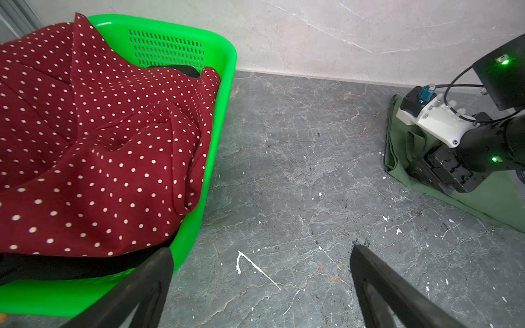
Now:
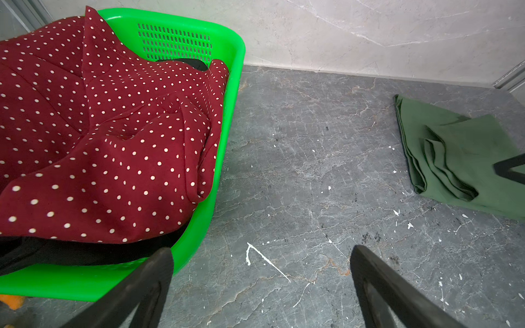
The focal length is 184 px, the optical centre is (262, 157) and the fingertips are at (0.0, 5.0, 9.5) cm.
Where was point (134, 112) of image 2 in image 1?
[123, 120]
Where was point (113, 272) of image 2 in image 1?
[97, 286]
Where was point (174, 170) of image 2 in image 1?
[162, 181]
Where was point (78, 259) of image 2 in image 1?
[60, 273]
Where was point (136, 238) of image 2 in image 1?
[122, 251]
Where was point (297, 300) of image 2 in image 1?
[287, 308]
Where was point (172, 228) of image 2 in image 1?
[159, 240]
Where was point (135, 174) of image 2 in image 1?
[121, 186]
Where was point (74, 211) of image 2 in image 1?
[58, 225]
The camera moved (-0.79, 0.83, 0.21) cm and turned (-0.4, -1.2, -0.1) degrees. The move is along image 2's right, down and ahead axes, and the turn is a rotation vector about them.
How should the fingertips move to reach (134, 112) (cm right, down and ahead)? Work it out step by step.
In image 1: (123, 120)
Lens distortion: small
With the camera's turn undone = (123, 120) rotated by (0.4, 1.2, 0.1) degrees = (129, 119)
Parallax in y = 119 − 112 = 7 px, too small to triangulate
Estimated depth ≈ 25.8 cm
Right of the camera ≈ -18.0 cm
Down from the camera ≈ -5.9 cm
From the fingertips = (right, down, depth) − fingertips = (-18.0, -5.9, 25.8) − (0.0, 5.0, 9.5) = (-18.0, -10.9, 16.3) cm
Would the fingertips close on that exact spot? no
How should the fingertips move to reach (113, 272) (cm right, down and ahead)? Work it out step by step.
In image 1: (97, 286)
Lens distortion: small, but non-square pixels can throw off triangulation
Estimated depth ≈ 14.3 cm
Right of the camera ≈ -11.6 cm
Down from the camera ≈ 8.5 cm
From the fingertips = (right, down, depth) − fingertips = (-11.6, 8.5, 14.3) − (0.0, 5.0, 9.5) = (-11.6, 3.5, 4.8) cm
Would the fingertips close on that exact spot? no
